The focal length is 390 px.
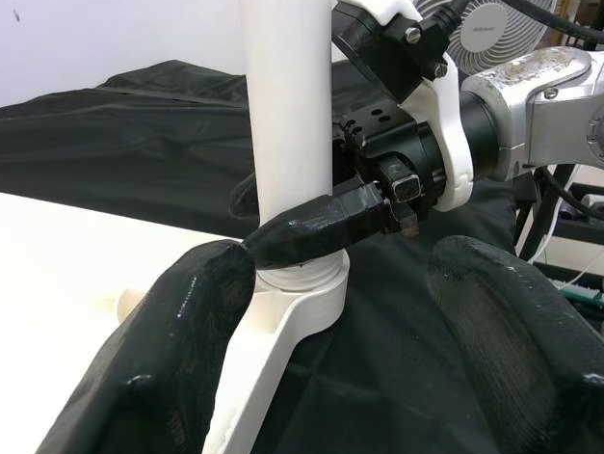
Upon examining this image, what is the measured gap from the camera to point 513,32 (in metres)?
0.64

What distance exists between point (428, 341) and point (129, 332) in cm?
17.9

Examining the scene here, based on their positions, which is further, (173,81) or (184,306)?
(173,81)

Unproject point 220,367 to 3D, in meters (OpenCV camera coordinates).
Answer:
(-0.017, 0.030, 0.082)

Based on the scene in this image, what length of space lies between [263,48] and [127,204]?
0.23 meters

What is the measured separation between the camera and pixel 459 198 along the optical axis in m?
0.18

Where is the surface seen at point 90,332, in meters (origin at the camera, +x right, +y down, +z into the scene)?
(-0.115, 0.057, 0.213)

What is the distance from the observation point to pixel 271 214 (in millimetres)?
182

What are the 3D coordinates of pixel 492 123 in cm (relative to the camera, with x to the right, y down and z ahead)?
(9.6, -5.2, 19.5)

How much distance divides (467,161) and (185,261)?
0.472 ft

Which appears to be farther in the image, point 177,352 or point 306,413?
point 306,413

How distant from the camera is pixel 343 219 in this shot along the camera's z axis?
16.7cm

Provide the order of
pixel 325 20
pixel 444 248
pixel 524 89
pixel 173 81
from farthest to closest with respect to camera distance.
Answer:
pixel 173 81
pixel 524 89
pixel 325 20
pixel 444 248

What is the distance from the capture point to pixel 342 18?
152 millimetres

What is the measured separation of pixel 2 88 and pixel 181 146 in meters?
0.28

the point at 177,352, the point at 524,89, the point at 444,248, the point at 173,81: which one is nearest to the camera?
the point at 177,352

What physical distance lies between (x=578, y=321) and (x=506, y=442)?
2.5 cm

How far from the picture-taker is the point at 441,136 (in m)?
0.18

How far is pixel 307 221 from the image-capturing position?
0.17 metres

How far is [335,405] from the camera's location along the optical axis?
18.1 centimetres

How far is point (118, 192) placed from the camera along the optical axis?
1.139 feet

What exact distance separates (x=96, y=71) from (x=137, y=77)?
6.5 cm

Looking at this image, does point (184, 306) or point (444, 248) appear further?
point (444, 248)
